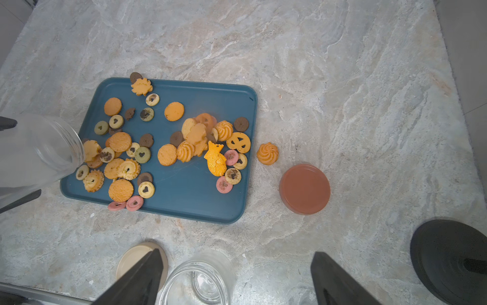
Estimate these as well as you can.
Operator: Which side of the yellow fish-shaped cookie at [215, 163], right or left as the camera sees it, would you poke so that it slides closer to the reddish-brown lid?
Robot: Left.
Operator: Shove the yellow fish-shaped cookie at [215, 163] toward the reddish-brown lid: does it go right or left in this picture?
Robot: Right.
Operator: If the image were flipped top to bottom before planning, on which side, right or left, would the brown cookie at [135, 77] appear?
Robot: Left.
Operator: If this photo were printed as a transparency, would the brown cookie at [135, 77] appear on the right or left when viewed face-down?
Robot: Right.
